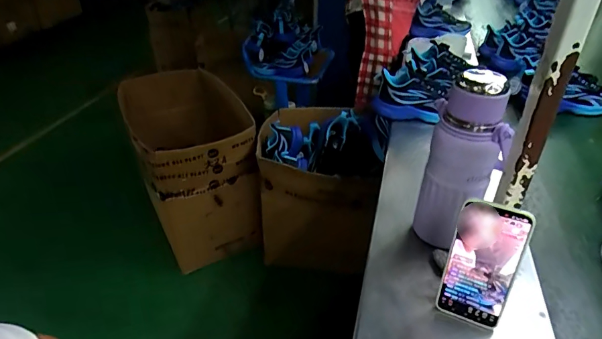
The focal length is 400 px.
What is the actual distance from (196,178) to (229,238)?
32.0 cm

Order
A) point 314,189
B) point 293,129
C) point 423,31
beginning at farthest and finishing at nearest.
point 423,31 → point 293,129 → point 314,189

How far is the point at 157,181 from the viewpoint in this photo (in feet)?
4.182

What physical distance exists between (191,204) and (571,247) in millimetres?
1084

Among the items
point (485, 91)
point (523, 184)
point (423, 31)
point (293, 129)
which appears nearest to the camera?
point (523, 184)

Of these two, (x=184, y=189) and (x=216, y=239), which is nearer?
(x=184, y=189)

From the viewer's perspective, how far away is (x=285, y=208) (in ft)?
4.454

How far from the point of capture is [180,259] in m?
1.502

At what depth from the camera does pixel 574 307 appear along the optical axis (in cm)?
55.6

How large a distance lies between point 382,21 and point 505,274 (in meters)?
1.143

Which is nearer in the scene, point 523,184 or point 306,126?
point 523,184

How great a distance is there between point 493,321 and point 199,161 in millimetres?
974

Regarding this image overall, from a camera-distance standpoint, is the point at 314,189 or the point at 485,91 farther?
the point at 314,189

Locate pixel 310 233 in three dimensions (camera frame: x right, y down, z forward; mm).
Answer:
(31, 219, 1365)

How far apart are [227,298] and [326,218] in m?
0.511

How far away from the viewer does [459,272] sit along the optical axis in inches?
19.71

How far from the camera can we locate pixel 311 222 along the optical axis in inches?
52.52

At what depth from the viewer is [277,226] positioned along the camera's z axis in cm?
142.4

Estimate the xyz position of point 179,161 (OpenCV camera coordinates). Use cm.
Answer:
(-37.4, -2.6, 123.6)

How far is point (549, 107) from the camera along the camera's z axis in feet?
1.261

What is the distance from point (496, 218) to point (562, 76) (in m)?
0.169

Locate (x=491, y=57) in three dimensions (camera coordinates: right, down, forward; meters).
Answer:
(0.663, -0.390, 1.395)

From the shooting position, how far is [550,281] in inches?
23.15
